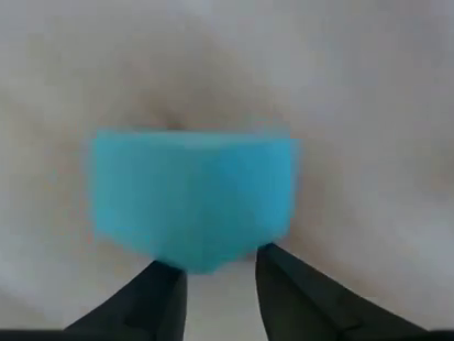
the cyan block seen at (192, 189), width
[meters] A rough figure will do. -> ~0.04 m
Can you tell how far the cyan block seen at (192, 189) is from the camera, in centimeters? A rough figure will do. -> ~9 cm
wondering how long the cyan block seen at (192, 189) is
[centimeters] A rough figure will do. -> ~6 cm
